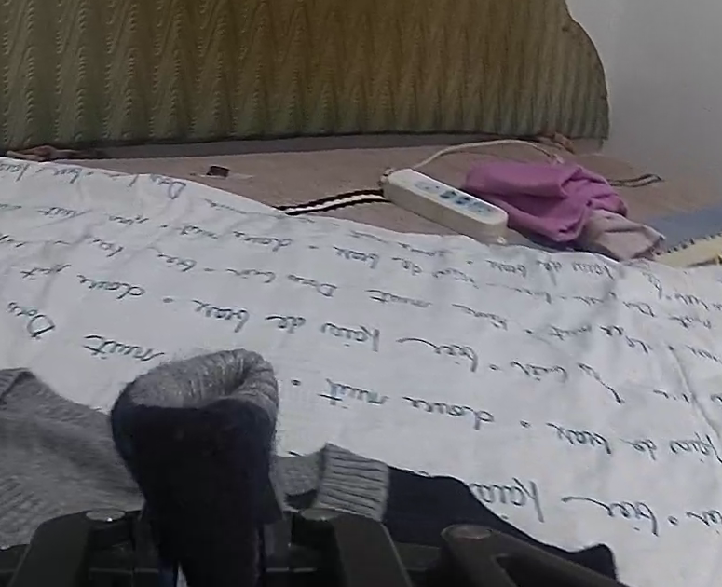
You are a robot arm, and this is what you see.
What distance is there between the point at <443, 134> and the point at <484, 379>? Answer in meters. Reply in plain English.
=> It's about 1.191 metres.
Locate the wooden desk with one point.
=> This image doesn't seem to have a wooden desk in it.
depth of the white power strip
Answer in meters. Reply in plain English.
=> I'd say 0.905 metres.
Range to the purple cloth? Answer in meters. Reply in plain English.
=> It's roughly 0.928 metres from the lens.
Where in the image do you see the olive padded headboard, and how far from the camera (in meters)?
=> <198, 3>, 0.997 metres
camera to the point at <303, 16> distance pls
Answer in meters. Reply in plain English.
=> That's 1.142 metres.
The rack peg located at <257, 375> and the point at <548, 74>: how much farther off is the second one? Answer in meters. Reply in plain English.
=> I can't spot any rack peg.
